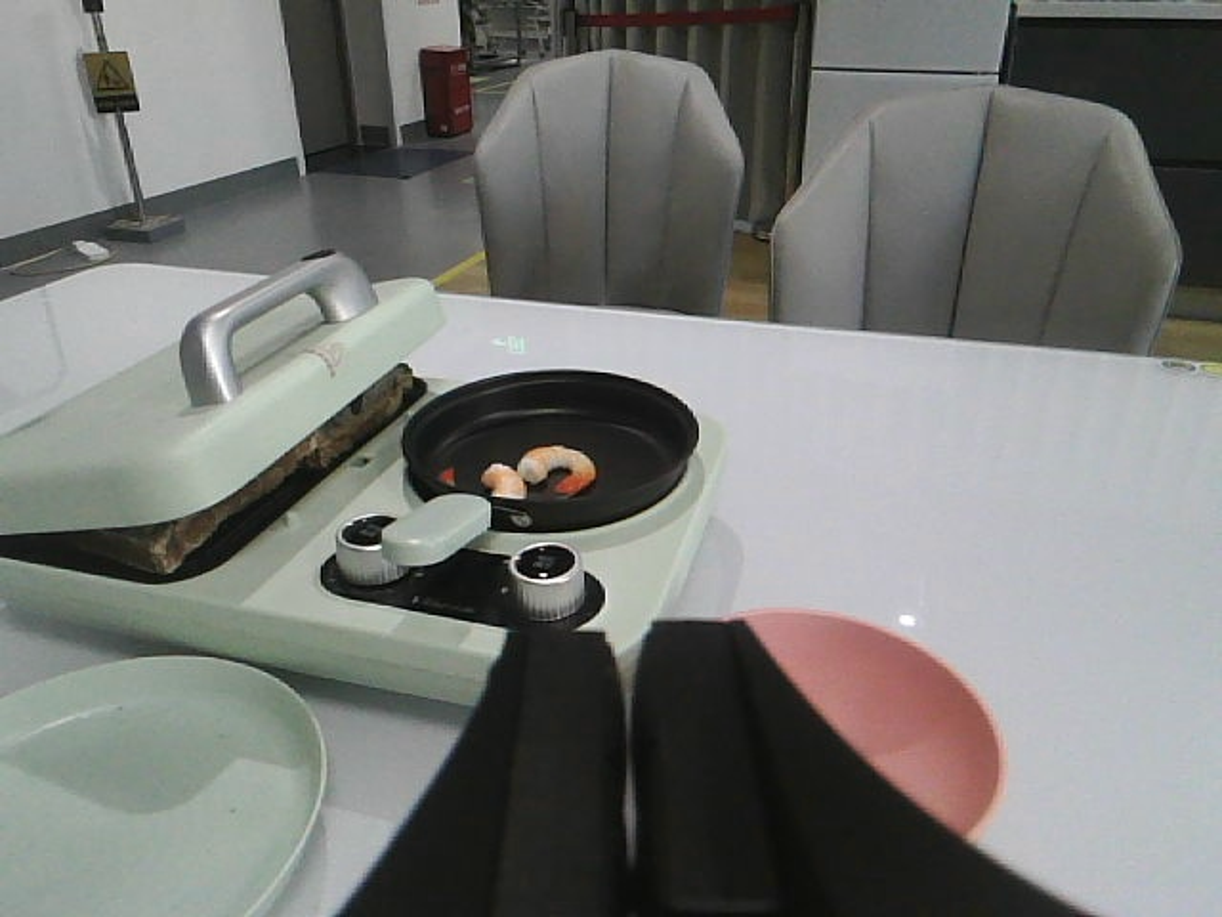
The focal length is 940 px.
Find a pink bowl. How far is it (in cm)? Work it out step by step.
Pixel: (898, 702)
Edge pixels: (802, 609), (994, 801)
Size in pixels = √((994 - 802)² + (801 - 609)²) = 272 px
Physical size ≈ 10.7 cm
Distance = focal length × physical size / size in pixels = 940 × 10.7 / 272 = 37.0 cm
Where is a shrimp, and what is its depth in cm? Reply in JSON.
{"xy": [541, 459], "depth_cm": 51.3}
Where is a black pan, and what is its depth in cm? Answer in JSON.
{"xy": [631, 425], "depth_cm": 56.4}
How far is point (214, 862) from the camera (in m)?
0.355
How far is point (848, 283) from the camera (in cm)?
125.4
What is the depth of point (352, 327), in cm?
50.6
